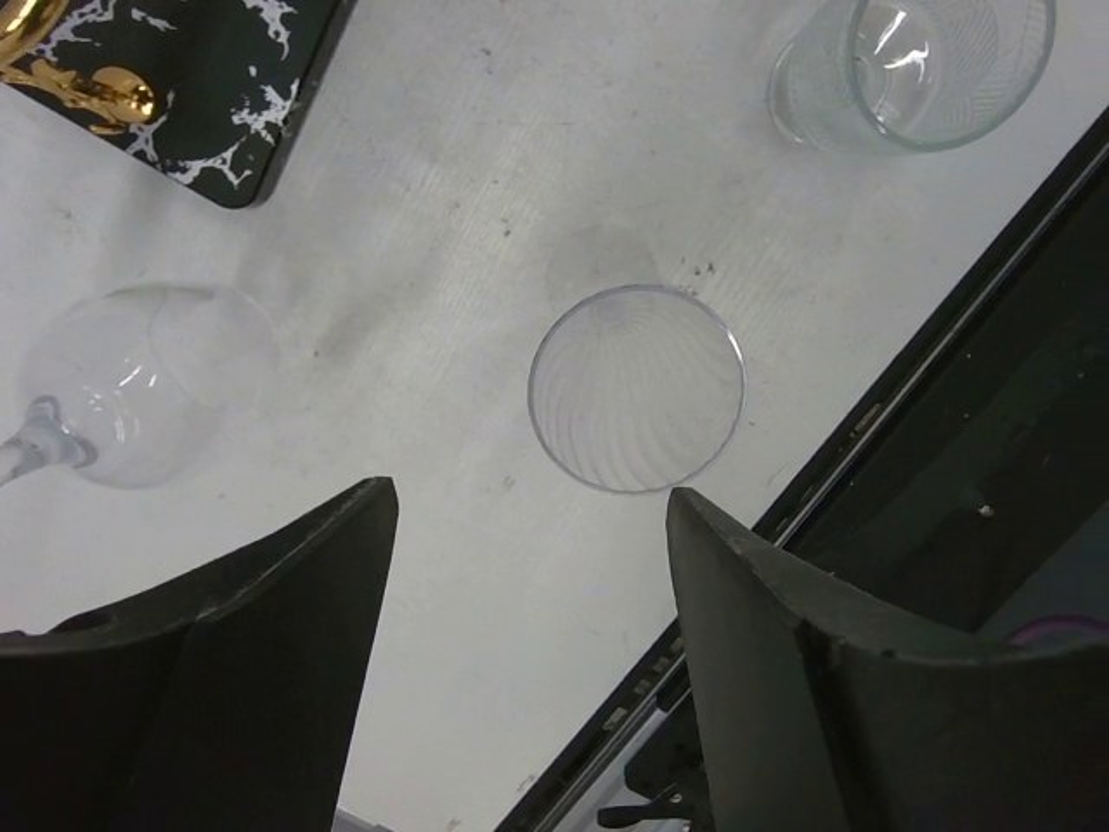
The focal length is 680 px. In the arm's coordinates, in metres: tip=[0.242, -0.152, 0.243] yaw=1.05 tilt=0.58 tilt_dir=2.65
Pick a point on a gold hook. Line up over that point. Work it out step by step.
Gold hook: pixel (125, 103)
Where the gripper would land: (535, 457)
Offset right in the picture ~ -0.201 m
Offset up in the picture ~ 0.107 m
Picture right, in the arm's axes = (cos(yaw), sin(yaw)) = (cos(1.05), sin(1.05)) = (0.498, 0.867)
Picture up, in the arm's axes = (-sin(yaw), cos(yaw)) = (-0.867, 0.498)
Move = offset right * picture right + offset up * picture up = -0.201 * (0.498, 0.867) + 0.107 * (-0.867, 0.498) = (-0.193, -0.121) m
Target = tip + move = (0.242, -0.152) + (-0.193, -0.121) = (0.049, -0.273) m
Distance to move = sqrt((-0.193)**2 + (-0.121)**2) = 0.228 m
Lined up already (within 0.02 m)? 0.228 >= 0.02, so no
